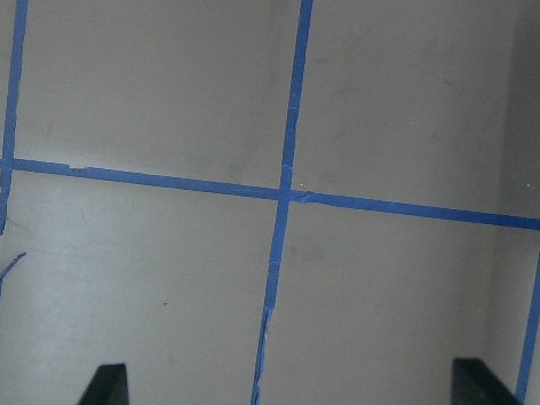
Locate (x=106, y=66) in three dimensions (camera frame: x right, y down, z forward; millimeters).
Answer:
(-142, -118, 450)

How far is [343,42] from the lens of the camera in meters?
0.455

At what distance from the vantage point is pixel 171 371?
487 mm

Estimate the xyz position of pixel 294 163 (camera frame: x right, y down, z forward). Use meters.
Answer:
(0.022, -0.035, 0.467)

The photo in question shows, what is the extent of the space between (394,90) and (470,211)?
0.127 m

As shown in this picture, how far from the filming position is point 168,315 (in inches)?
18.91

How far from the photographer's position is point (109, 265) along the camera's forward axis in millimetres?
473

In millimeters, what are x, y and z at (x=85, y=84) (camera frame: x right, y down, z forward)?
(-161, -103, 451)

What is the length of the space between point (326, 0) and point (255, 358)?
324mm

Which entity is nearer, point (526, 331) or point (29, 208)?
point (29, 208)

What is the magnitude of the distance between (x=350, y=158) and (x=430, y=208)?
0.278 feet

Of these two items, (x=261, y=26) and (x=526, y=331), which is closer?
(x=261, y=26)

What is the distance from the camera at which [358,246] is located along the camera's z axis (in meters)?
0.478

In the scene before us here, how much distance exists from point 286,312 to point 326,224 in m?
0.088

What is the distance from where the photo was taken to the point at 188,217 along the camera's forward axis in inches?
18.49

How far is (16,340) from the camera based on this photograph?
1.569 ft

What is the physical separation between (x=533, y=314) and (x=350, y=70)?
27.6 cm

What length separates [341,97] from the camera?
18.14 inches

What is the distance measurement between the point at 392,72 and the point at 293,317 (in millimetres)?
235

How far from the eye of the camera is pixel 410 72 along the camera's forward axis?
1.510ft

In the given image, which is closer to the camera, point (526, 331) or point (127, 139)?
point (127, 139)
